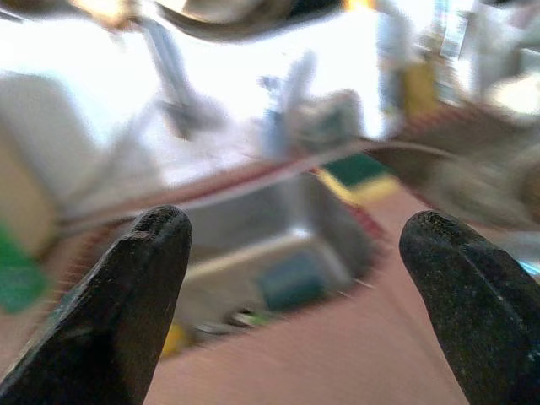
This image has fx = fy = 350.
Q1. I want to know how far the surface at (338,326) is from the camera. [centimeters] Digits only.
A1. 28.5

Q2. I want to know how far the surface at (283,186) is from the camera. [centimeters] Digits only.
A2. 59.1

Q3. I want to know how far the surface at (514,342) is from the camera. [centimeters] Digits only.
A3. 6.0

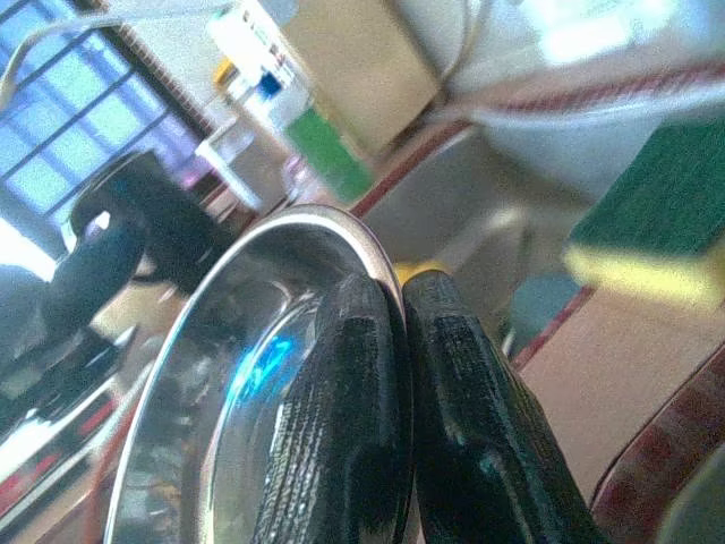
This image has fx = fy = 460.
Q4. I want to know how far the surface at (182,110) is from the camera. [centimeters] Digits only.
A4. 114.9

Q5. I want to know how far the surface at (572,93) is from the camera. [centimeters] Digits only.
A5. 41.5

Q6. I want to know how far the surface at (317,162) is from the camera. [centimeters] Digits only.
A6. 59.9

